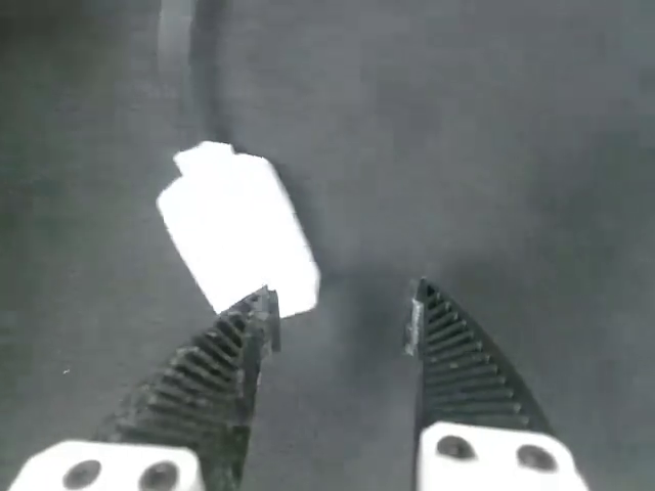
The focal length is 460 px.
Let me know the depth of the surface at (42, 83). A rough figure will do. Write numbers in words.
one hundred forty-one millimetres
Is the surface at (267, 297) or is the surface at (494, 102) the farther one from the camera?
the surface at (494, 102)
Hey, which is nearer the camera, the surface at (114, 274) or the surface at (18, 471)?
the surface at (114, 274)
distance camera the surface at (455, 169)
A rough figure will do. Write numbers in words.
one hundred fifty-five millimetres
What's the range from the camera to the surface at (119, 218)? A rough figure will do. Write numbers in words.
one hundred fifty-eight millimetres
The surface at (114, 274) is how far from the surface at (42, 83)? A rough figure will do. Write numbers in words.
sixty-five millimetres
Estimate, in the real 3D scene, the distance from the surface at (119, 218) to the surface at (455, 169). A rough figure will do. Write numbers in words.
one hundred fourteen millimetres
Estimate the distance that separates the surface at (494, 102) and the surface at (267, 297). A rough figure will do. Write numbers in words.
ninety-four millimetres
